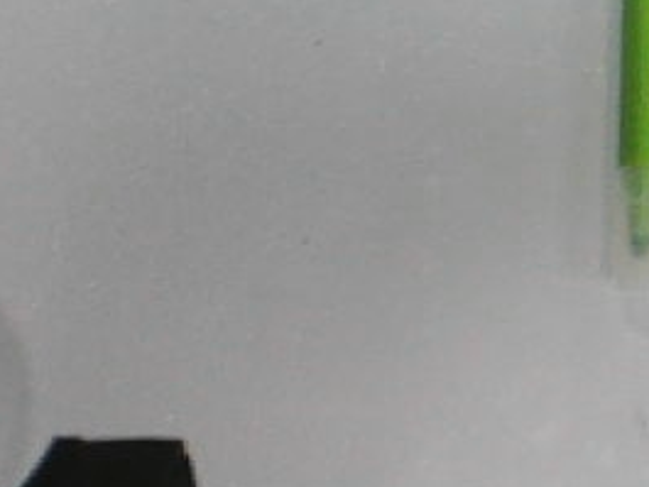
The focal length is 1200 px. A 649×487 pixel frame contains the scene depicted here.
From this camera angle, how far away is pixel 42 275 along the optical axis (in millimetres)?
362

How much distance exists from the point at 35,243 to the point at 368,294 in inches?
3.83

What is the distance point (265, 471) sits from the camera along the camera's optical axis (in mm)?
348

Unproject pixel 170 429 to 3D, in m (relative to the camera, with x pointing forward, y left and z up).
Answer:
(0.353, 0.043, -0.052)

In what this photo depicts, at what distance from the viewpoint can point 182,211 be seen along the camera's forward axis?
1.179 ft

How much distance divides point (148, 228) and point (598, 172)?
0.435 feet

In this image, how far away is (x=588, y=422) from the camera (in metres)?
0.339

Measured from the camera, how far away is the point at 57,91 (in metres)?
0.368

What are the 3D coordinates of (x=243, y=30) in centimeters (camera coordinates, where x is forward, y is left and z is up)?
(36.4, 2.4, 6.4)

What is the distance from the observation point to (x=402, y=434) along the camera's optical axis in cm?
34.5

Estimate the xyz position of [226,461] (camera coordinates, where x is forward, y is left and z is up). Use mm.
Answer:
(350, 27, -61)

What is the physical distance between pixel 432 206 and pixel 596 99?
2.30 inches

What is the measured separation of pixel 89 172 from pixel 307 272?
0.070 m

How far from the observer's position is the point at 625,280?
342mm

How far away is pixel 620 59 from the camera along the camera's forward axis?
13.58 inches

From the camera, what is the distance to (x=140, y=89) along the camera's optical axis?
1.198 ft

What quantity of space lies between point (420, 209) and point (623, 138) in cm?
6.3

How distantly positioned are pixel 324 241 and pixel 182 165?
1.87 inches
